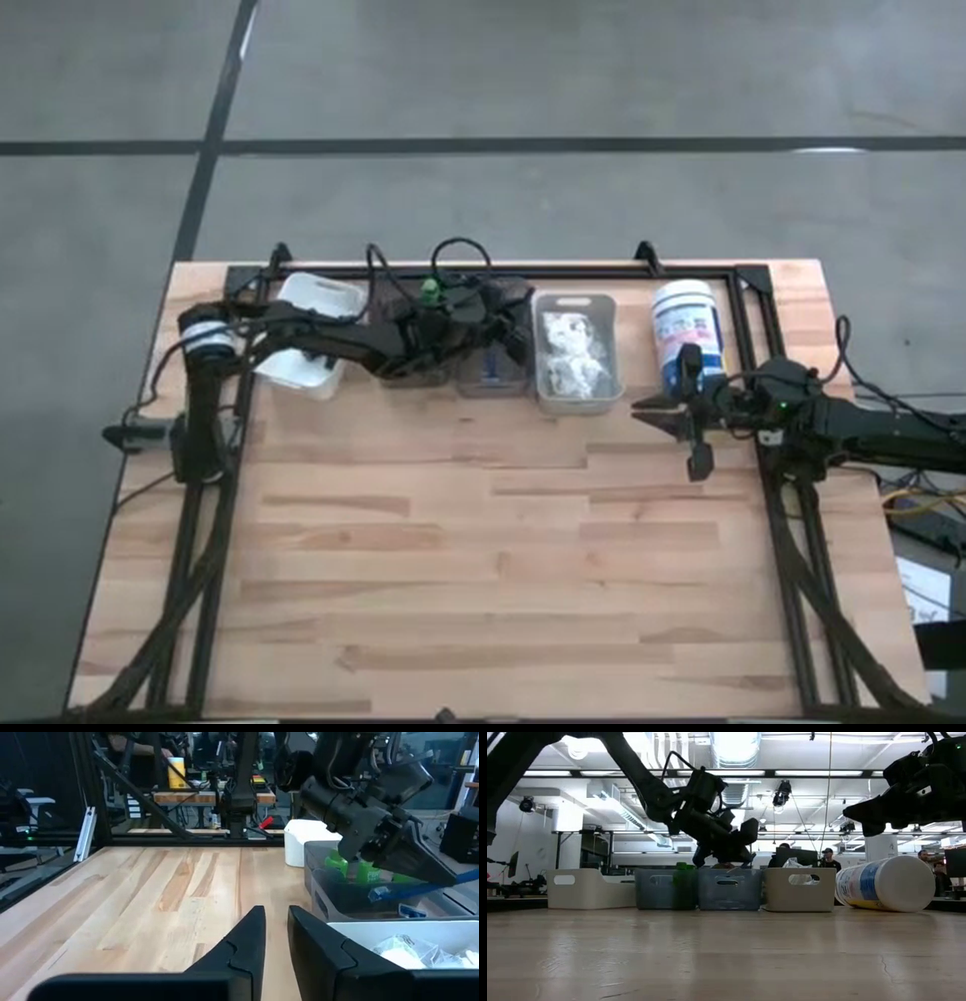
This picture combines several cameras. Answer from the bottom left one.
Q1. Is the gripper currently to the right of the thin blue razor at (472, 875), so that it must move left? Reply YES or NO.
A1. NO

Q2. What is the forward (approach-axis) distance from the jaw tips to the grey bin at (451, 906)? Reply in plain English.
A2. Close to 23.0 centimetres.

